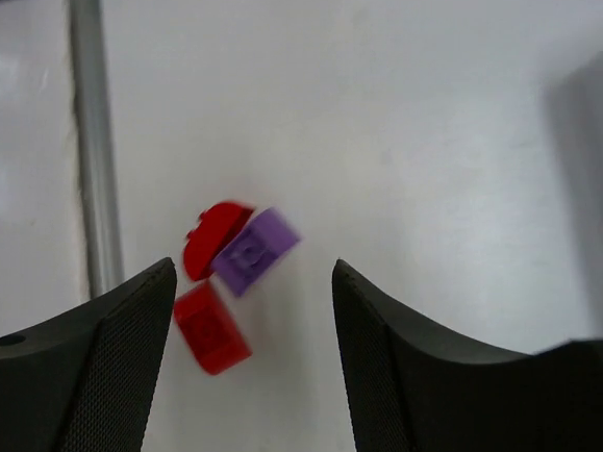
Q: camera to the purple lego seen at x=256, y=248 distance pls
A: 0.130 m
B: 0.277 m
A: B
